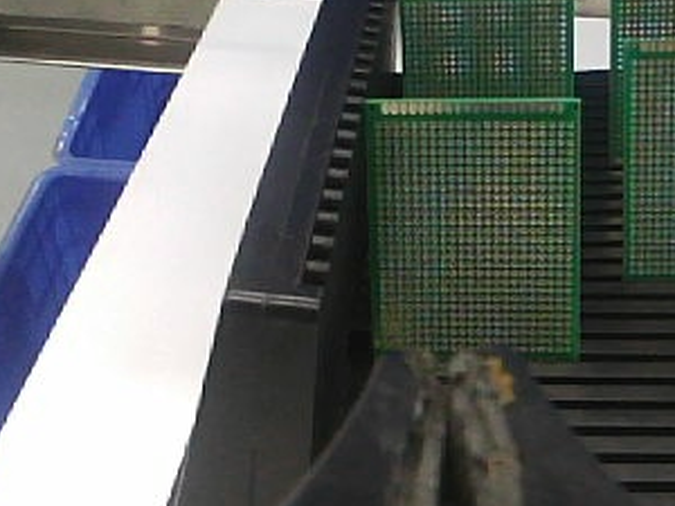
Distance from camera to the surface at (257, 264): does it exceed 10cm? yes
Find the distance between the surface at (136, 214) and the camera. 0.419m
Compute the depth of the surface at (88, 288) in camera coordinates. 0.384m
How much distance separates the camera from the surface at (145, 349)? 0.360m
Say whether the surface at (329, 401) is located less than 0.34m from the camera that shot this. yes
